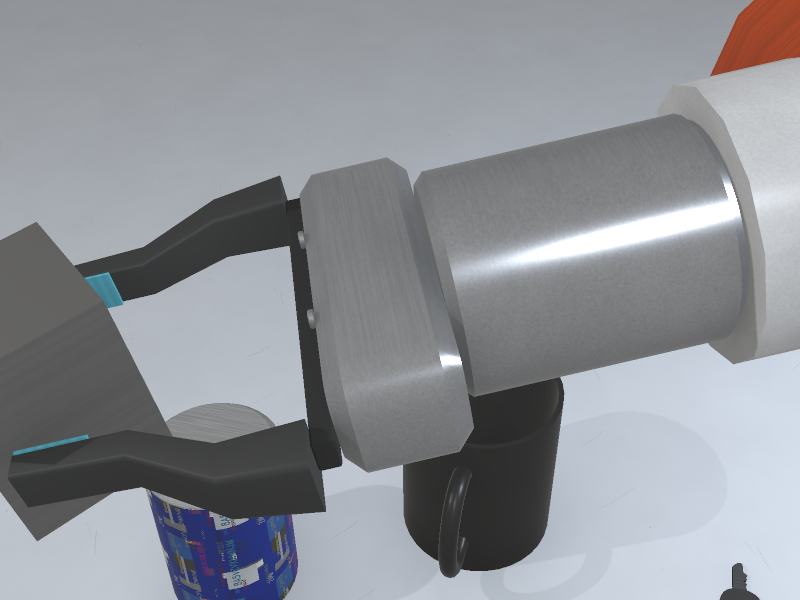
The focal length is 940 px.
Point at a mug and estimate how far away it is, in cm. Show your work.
Pixel: (489, 483)
Endpoints: (403, 496), (554, 468)
Apparent size = √((554 - 403)² + (496 - 468)²) = 154 px
True size ≈ 9.2 cm
Depth = focal length × true size / apparent size = 940 × 9.2 / 154 = 56.2 cm
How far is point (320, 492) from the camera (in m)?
0.221
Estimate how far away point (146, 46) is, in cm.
115.9
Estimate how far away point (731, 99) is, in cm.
23.7
